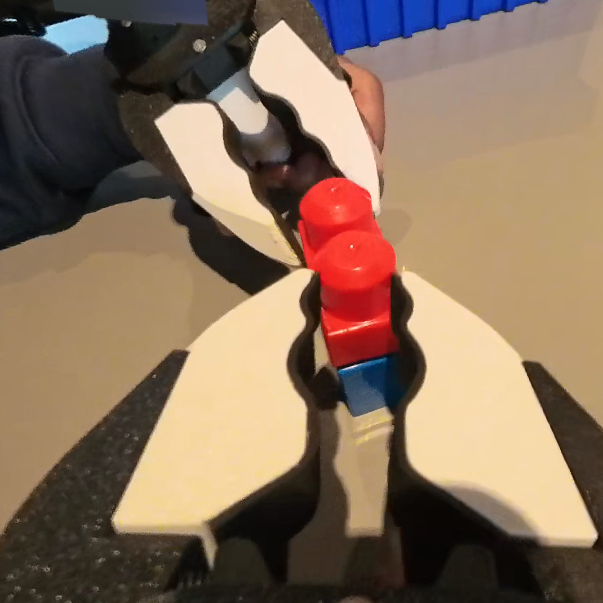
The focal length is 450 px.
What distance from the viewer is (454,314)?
0.106 m

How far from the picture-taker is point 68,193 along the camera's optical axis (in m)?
0.324

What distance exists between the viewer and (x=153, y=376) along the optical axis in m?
0.092

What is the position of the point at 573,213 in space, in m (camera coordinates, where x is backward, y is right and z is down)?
(-0.233, 0.150, -0.048)

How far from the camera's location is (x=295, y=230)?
0.279 meters

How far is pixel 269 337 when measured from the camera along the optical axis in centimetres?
10.1

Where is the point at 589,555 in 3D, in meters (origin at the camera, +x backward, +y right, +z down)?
(-0.057, 0.039, 0.035)

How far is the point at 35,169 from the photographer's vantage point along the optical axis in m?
0.301

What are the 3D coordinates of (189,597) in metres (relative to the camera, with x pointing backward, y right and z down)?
(-0.053, -0.012, 0.034)

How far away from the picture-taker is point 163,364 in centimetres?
9.5

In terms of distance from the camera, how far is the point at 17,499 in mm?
210

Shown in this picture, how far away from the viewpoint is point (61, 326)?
0.901 feet
